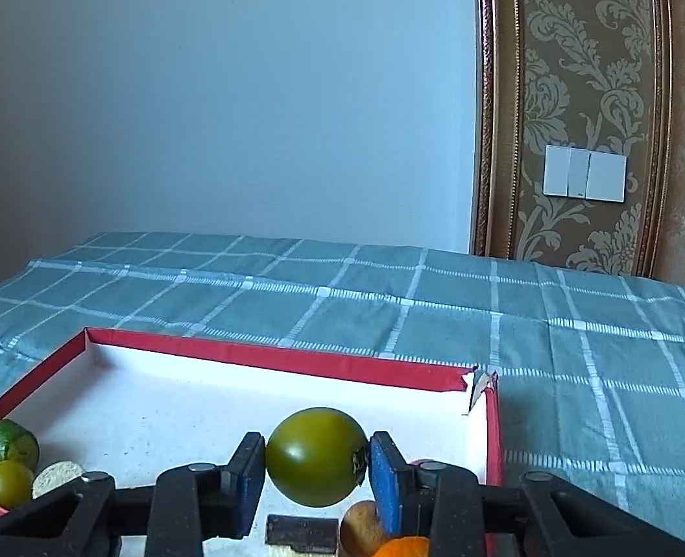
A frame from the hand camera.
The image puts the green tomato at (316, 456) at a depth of twelve centimetres.
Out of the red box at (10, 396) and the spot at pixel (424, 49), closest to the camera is the red box at (10, 396).
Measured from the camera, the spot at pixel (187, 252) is sixty-six centimetres away.
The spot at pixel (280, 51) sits eighty centimetres from the camera.
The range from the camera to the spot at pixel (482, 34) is seventy centimetres.
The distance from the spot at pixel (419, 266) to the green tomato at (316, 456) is forty-eight centimetres.
